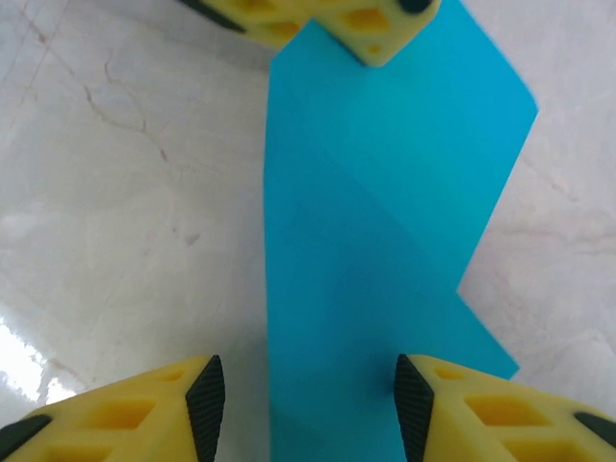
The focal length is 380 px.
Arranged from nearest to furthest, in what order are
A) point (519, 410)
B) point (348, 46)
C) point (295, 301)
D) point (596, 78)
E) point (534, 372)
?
point (519, 410)
point (348, 46)
point (295, 301)
point (534, 372)
point (596, 78)

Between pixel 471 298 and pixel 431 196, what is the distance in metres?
0.04

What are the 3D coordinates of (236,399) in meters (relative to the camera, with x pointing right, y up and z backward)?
(-0.020, -0.051, -0.114)

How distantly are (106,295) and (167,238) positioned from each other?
0.02 m

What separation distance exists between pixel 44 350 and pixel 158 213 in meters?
0.05

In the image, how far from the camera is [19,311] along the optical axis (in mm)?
104

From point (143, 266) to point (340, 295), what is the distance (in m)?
0.06

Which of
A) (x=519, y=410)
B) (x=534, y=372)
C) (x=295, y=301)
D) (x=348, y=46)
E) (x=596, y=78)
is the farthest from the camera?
(x=596, y=78)

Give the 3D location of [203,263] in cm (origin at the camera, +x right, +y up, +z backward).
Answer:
(-3.1, -1.0, -11.7)

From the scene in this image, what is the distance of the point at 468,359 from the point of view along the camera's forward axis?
5.26 inches

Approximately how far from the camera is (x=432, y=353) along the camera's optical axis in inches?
5.11

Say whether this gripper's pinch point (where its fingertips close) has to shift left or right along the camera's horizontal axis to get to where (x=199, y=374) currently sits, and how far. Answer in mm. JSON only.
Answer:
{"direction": "left", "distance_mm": 23}

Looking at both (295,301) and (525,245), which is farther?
(525,245)

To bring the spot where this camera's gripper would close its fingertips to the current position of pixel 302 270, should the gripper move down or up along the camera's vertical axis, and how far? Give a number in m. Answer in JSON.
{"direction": "up", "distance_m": 0.023}

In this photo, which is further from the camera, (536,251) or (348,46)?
(536,251)

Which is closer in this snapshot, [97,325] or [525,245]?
[97,325]

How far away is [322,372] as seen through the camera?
118mm

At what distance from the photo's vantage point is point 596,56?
171mm

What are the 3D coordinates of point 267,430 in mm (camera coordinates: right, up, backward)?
(-11, -61, -115)

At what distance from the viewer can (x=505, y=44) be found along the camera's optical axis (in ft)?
0.52

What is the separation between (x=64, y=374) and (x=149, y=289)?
3.2 centimetres

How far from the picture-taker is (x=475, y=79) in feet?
0.49

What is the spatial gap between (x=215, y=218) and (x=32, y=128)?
0.195ft

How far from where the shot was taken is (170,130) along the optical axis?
0.12m

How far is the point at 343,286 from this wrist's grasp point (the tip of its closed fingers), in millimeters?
35

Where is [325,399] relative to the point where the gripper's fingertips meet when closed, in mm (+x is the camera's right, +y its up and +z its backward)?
(5, -17, -25)

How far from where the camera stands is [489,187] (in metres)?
0.15
